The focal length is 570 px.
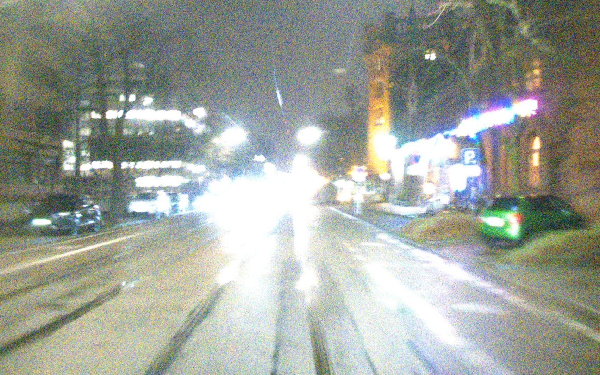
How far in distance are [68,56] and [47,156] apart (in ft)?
93.7

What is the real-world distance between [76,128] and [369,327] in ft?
99.1

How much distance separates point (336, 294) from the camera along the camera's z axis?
29.5ft

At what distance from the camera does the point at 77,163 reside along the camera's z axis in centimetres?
3766

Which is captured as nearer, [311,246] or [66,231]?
[311,246]

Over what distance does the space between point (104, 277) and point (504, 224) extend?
36.7ft

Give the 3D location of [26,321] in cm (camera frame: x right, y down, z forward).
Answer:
(-343, 161, 718)

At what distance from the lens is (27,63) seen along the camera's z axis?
48.6 meters

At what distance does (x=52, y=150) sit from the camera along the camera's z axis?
173 ft

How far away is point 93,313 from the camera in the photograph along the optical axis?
25.0 ft

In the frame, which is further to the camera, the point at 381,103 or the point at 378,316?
the point at 381,103

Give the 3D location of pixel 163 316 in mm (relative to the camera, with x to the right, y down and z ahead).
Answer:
(-1764, 1597, 7388)

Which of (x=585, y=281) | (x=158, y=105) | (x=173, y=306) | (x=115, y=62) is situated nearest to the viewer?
(x=173, y=306)

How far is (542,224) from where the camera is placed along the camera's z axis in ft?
50.7

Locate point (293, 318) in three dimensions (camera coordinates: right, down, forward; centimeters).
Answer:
(-8, 162, 736)

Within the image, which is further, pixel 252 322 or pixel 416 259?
pixel 416 259

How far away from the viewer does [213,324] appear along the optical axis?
282 inches

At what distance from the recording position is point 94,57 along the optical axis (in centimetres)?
2772

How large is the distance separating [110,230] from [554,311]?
2198 cm

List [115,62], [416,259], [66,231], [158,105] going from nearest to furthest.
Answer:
[416,259] → [66,231] → [115,62] → [158,105]

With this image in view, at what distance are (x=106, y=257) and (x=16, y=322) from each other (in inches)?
275

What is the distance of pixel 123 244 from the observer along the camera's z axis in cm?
1736

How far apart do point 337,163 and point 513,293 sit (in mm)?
31036
